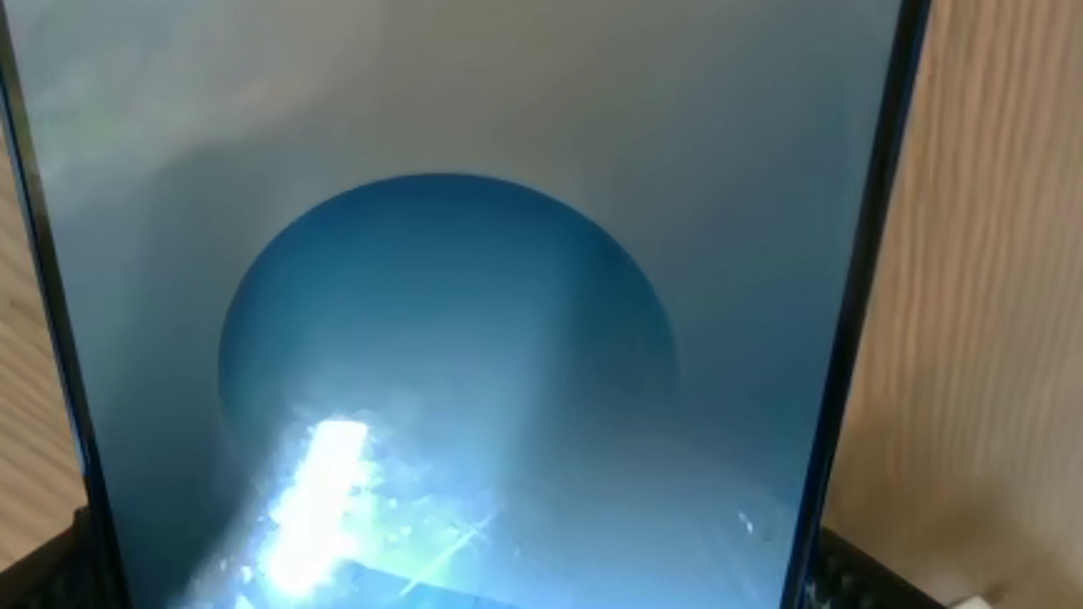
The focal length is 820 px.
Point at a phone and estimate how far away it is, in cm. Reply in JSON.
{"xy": [455, 93], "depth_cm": 6.9}
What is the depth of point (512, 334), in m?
0.077
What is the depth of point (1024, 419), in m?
0.357
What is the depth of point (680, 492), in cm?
8.3
